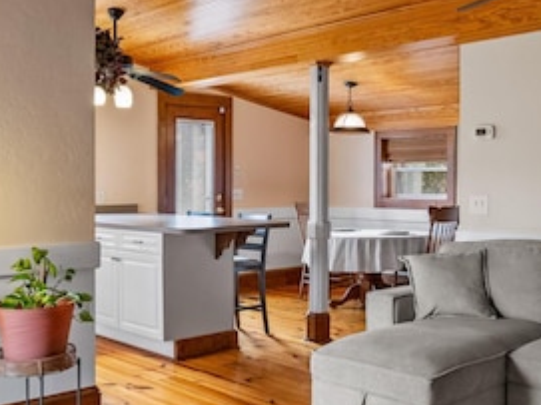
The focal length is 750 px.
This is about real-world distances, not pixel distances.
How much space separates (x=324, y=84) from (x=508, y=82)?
1.47 m

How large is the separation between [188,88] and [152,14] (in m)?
1.80

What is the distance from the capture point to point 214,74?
6560mm

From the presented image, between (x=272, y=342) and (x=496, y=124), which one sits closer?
(x=496, y=124)

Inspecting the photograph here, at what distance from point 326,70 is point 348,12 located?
0.64 metres

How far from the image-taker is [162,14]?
18.6 feet

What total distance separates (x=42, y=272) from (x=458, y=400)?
192 centimetres

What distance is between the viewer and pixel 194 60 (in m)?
6.70

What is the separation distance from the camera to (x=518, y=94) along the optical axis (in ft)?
15.3

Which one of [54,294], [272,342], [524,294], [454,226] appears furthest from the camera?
[454,226]

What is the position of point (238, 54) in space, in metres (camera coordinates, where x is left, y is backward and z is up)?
(0.26, -6.26, 1.24)

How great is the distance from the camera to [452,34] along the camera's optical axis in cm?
478

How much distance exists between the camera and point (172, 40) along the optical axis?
6.37m

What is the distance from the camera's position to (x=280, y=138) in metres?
8.71

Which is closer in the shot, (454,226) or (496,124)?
(496,124)

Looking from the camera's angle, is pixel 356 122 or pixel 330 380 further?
pixel 356 122

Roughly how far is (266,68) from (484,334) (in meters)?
3.19

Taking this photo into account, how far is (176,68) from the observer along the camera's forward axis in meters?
6.95

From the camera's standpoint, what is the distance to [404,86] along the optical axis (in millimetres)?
7155

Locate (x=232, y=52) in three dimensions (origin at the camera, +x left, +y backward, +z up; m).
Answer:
(0.32, -6.30, 1.26)

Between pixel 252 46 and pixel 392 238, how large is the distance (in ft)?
6.84

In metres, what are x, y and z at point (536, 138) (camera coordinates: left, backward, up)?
(-1.64, -4.60, 0.39)

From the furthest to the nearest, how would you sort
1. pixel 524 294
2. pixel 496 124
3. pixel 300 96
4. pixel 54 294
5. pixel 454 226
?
pixel 300 96 > pixel 454 226 > pixel 496 124 > pixel 524 294 > pixel 54 294
